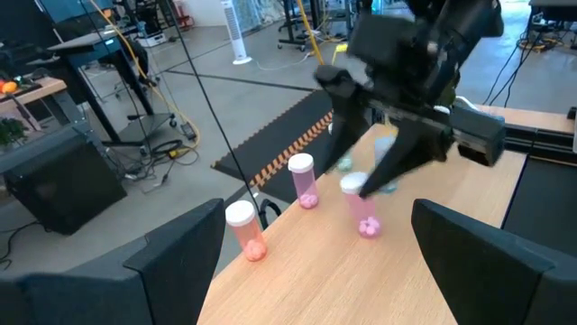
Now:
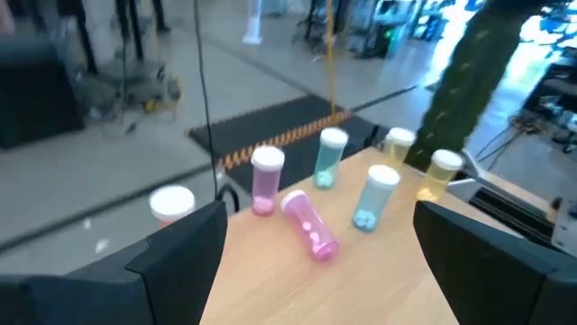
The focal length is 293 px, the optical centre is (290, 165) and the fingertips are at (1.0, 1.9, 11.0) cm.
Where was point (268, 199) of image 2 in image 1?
[311, 194]
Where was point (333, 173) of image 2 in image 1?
[349, 156]
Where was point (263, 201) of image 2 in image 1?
[308, 197]
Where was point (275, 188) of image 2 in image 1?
[313, 183]
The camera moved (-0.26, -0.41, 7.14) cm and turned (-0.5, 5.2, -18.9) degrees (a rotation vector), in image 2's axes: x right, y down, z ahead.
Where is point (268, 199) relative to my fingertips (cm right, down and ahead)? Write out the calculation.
Same point in image 1: (311, 194)
Lens distortion: small
Corrected for the turn = (311, 194) rotated by (0.5, -5.2, 18.9) degrees = (275, 192)
Parallax in x = 275 - 268 = 7 px, too small to triangulate
Depth: about 26.2 cm
Right of the camera = (x - centre x) * depth / focal length = (268 - 290) * 26.2 / 293 = -2.0 cm
Down from the camera = (y - centre y) * depth / focal length = (199 - 165) * 26.2 / 293 = 3.0 cm
Offset = (right, down, depth) - fingertips = (-2.0, 3.0, 26.2) - (1.0, 1.9, 11.0) = (-3.0, 1.1, 15.2) cm
Between the fingers? no
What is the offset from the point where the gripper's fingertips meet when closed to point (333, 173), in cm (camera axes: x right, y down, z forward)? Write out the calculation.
Same point in image 1: (349, 156)
Lens distortion: small, but there's too little parallax to triangulate reliably
Depth: about 31.0 cm
Right of the camera = (x - centre x) * depth / focal length = (333 - 290) * 31.0 / 293 = 4.5 cm
Down from the camera = (y - centre y) * depth / focal length = (173 - 165) * 31.0 / 293 = 0.8 cm
Offset = (right, down, depth) - fingertips = (4.5, 0.8, 31.0) - (1.0, 1.9, 11.0) = (3.5, -1.1, 20.0) cm
Between the fingers? no
